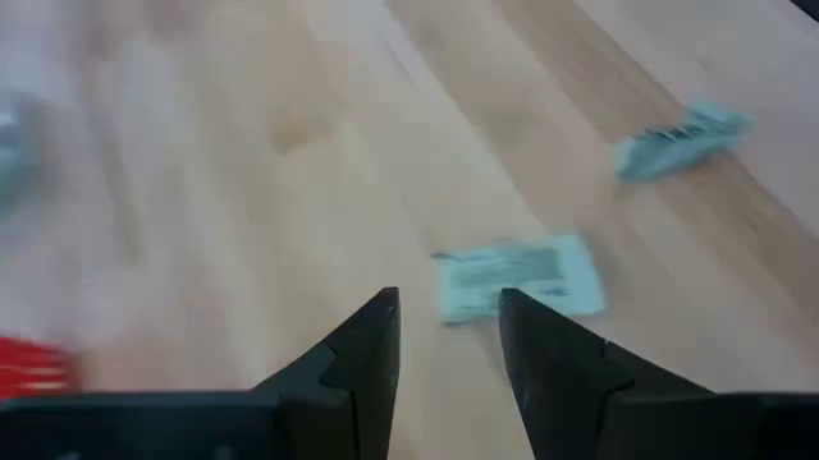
the stray packet near [518, 272] distance (gripper tips) ... 0.06 m.
